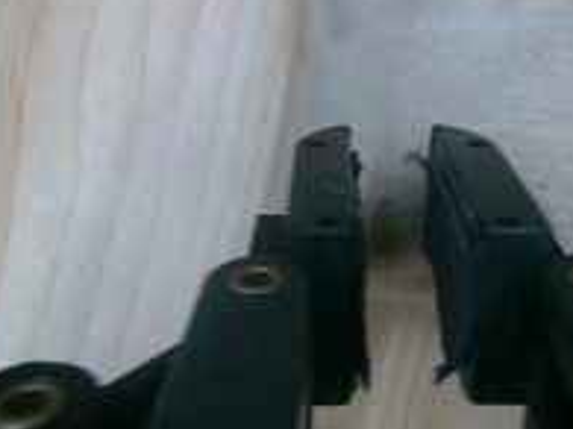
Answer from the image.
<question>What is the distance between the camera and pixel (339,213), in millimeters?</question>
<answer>79 mm</answer>
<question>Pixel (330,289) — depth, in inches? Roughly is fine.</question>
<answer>3 in</answer>
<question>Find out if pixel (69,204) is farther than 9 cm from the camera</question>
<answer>Yep</answer>
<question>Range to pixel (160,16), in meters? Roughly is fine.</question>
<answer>0.18 m</answer>
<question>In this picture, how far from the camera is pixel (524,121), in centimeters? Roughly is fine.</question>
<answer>10 cm</answer>
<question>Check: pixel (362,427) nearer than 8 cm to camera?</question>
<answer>Nope</answer>
